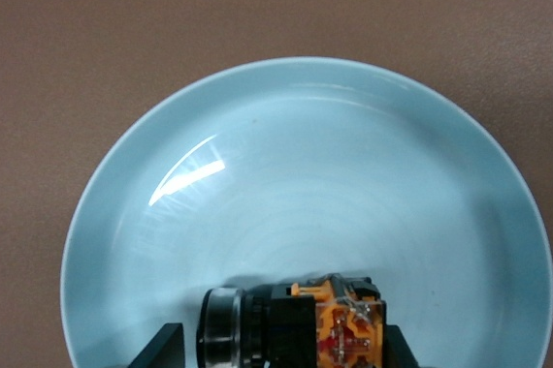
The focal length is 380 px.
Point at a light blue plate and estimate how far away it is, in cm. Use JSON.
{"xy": [289, 168], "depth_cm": 14.6}
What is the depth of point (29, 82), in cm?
14.8
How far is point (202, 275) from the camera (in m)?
0.153
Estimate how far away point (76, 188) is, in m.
0.154
